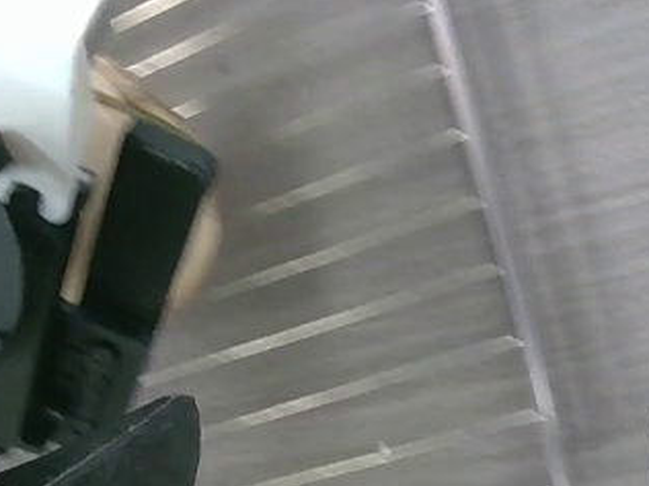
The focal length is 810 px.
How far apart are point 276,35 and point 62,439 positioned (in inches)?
9.78

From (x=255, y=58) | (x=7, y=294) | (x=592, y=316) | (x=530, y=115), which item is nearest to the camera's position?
(x=7, y=294)

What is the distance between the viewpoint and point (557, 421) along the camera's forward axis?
31.6 centimetres

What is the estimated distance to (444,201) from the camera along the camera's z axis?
35.5 cm

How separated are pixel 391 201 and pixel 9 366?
202mm

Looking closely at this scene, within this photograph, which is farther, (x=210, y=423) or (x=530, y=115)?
(x=210, y=423)

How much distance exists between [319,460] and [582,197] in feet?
0.538

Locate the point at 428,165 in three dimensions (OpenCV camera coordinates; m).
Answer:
(0.047, -0.034, 0.361)

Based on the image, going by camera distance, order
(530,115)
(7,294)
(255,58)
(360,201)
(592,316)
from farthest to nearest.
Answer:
1. (255,58)
2. (360,201)
3. (530,115)
4. (592,316)
5. (7,294)

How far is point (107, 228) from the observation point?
0.665ft

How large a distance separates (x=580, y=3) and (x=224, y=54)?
17.6cm

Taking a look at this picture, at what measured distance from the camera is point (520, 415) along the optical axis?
324mm

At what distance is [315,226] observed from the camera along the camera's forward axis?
38.1cm

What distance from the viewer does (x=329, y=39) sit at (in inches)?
15.56

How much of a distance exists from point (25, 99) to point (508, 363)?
0.231 m

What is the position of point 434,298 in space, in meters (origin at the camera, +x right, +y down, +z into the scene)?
(0.049, 0.024, 0.349)

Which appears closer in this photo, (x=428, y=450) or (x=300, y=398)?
(x=428, y=450)

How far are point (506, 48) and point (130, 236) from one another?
0.703ft

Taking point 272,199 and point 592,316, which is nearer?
point 592,316

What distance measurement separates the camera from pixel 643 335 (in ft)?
1.008

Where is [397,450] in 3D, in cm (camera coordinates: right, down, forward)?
(3.2, 9.1, 34.5)

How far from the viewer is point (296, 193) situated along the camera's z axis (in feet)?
1.275

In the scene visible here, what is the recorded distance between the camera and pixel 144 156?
0.195 m
